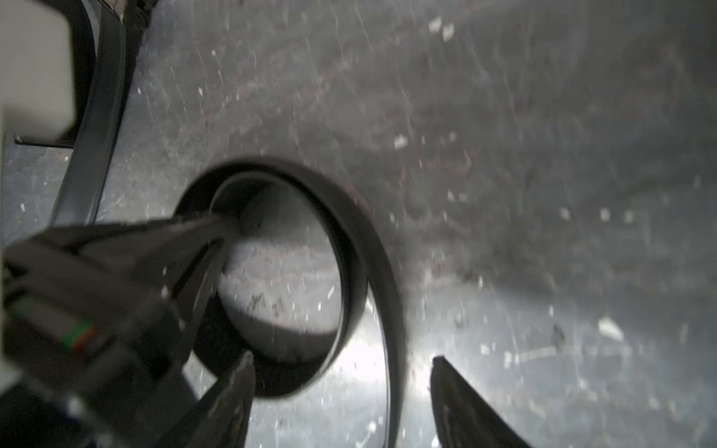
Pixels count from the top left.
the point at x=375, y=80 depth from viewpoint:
5.4 inches
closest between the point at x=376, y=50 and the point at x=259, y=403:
The point at x=259, y=403
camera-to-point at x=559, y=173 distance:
4.4 inches
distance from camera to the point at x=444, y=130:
5.0 inches
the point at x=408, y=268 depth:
5.5 inches
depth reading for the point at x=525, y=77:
4.4 inches
